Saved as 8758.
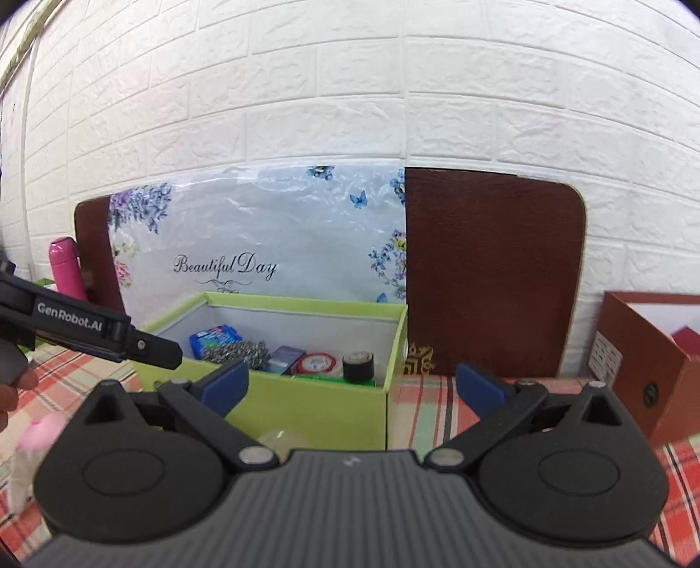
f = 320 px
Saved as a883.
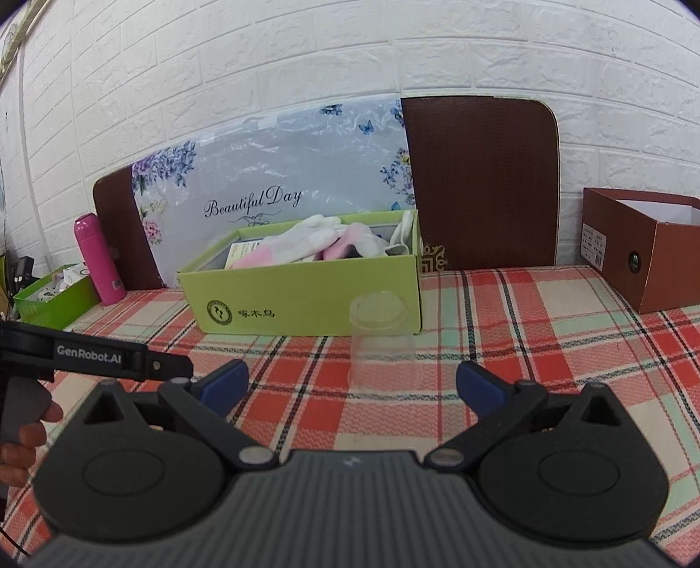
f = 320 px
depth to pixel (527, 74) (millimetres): 336
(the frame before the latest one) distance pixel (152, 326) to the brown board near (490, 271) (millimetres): 392
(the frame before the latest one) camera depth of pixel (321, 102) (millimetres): 348
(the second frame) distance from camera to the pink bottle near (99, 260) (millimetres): 525
